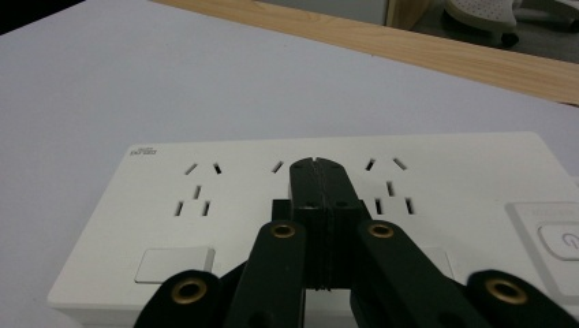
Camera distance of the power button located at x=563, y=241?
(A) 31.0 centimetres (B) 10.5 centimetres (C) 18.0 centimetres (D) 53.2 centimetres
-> (B)
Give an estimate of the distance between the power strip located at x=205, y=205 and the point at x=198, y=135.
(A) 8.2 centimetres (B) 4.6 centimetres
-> (A)
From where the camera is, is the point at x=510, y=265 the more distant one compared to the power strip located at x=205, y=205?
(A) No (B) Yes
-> (A)
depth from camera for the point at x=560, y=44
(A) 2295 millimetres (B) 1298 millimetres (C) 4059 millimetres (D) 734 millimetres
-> (B)
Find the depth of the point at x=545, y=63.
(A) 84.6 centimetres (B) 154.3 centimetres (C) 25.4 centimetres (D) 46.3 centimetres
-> (C)
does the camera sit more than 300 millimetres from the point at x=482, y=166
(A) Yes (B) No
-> (B)
